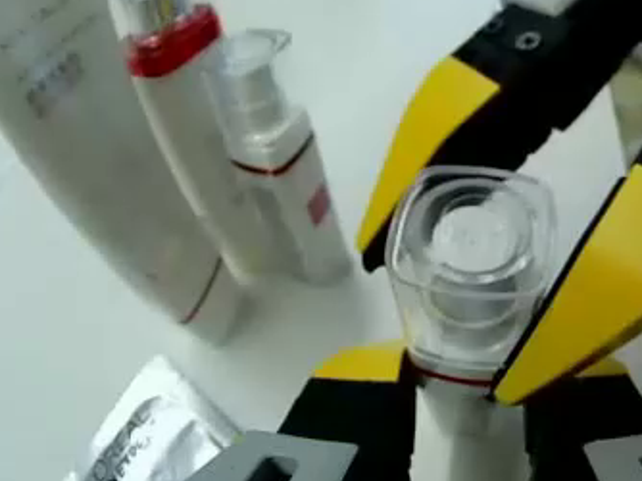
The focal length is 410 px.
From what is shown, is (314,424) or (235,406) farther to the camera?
(235,406)

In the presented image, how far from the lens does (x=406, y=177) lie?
0.082m

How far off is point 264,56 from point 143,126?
0.164ft

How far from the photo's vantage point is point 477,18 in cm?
35.8

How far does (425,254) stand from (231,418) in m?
0.146

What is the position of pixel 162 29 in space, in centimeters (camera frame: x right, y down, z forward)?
(-6.2, -6.8, 12.4)

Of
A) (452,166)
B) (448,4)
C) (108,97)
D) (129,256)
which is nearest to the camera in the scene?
(452,166)

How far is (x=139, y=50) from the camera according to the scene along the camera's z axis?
124 millimetres

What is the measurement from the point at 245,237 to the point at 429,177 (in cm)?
13.4

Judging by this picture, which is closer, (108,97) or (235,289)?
(108,97)

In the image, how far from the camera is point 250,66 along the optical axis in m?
0.120

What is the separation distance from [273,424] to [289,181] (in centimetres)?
10.4

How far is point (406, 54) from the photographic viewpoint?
32.9 cm

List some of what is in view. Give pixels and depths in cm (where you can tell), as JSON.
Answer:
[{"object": "clear-capped bottle", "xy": [466, 251]}, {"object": "white table", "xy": [12, 289]}, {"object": "white tube", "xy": [89, 135]}, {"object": "red-collared bottle", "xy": [185, 126], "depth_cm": 14.5}, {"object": "small pump bottle", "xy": [277, 164], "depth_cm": 13.8}]

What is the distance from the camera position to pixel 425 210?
7.2cm

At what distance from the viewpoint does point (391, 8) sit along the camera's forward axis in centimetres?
40.1

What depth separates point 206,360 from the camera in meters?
0.192

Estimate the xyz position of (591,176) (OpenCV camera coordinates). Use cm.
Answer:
(16.3, -3.6, 20.6)
